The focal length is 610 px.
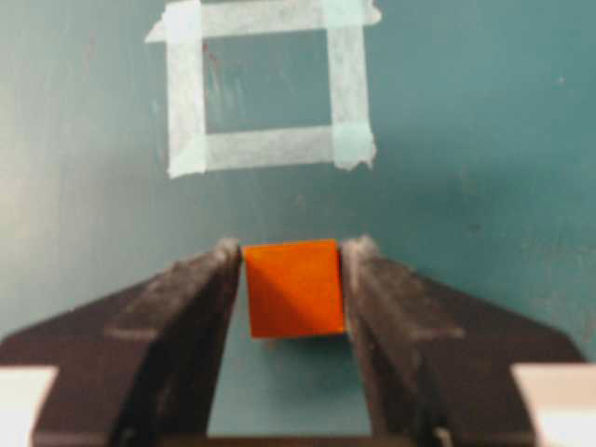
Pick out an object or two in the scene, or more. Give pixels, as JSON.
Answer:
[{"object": "block", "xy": [292, 288]}]

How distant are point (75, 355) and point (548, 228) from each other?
5.74 inches

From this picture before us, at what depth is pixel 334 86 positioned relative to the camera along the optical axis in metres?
0.191

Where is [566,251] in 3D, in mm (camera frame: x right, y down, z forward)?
(81, 6, 179)

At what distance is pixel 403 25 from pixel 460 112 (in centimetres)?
3.4

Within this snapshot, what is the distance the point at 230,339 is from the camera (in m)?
0.178

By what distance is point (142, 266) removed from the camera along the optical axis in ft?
0.604

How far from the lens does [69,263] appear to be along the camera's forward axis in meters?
0.185

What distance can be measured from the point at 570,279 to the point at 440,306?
0.095 metres

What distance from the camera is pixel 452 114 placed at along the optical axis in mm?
188

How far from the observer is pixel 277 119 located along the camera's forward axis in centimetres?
19.0

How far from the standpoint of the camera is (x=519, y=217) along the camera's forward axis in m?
0.181

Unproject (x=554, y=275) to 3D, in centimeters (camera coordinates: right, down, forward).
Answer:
(7.7, 1.3, 17.8)

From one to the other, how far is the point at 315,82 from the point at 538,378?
135 millimetres

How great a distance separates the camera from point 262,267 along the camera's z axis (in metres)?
0.166
